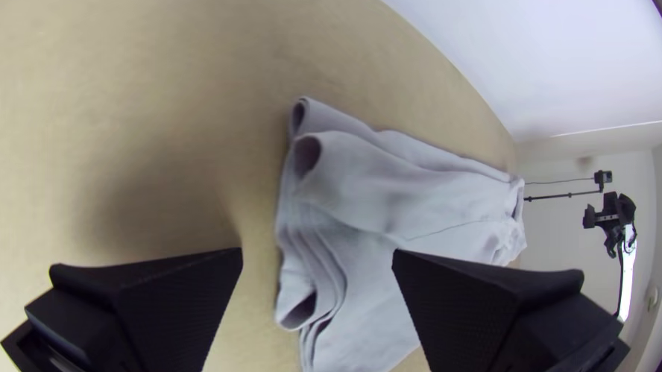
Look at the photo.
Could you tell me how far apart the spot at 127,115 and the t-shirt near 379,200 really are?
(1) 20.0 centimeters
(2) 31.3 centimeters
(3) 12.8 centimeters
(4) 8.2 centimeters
(3) 12.8 centimeters
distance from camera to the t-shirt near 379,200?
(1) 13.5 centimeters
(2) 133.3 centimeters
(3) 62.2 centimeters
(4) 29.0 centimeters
(1) 13.5 centimeters
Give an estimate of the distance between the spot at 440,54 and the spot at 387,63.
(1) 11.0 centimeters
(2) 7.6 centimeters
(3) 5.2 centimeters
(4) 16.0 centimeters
(4) 16.0 centimeters
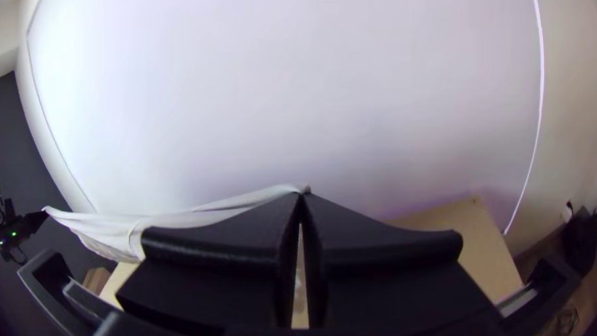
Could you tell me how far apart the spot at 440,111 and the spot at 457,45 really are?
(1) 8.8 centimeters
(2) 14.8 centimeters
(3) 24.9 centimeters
(2) 14.8 centimeters
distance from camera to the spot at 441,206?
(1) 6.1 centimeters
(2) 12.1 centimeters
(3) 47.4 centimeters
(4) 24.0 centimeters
(3) 47.4 centimeters
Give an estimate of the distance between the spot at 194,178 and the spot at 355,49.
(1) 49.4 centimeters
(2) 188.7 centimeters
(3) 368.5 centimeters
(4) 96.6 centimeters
(1) 49.4 centimeters
